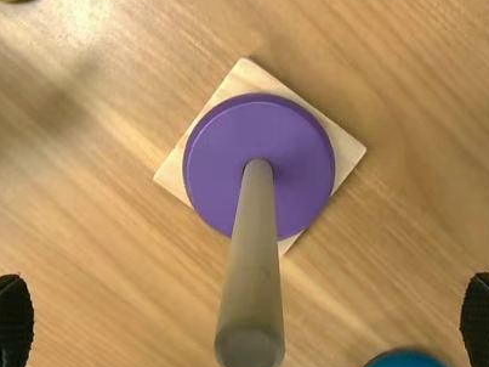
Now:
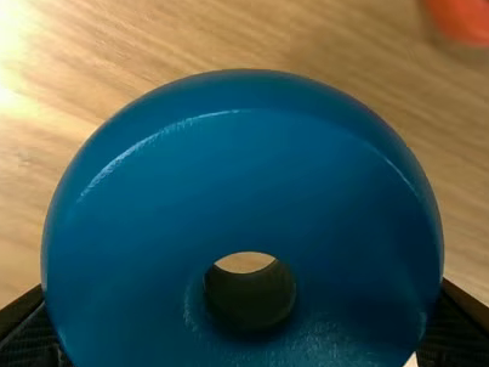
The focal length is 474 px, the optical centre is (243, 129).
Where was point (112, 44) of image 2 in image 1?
[377, 273]
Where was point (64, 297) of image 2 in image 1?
on the gripper
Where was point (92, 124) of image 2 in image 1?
[347, 310]
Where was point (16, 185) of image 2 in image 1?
[289, 329]
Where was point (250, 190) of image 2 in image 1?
out of view
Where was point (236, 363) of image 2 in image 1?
out of view
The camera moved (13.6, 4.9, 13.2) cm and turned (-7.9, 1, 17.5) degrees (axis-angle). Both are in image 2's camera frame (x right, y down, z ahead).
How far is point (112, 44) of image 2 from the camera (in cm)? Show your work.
In image 1: (377, 273)
Lens distortion: small
Corrected for the turn = (377, 273) rotated by (7.9, -1, -17.5) degrees = (391, 161)
Parallax in x = 391 - 112 = 279 px
Pixels from centre = 391 - 243 = 148 px
Depth = (focal length * move right - pixels from centre * move ahead) / parallax = (474 * 13.6 - 148 * 13.2) / 279 = (6446.4 - 1953.6) / 279 = 4492.8 / 279 = 16.1 cm
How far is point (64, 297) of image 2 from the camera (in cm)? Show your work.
In image 1: it moves with the camera, so can't triangulate
Depth ≈ 7.6 cm
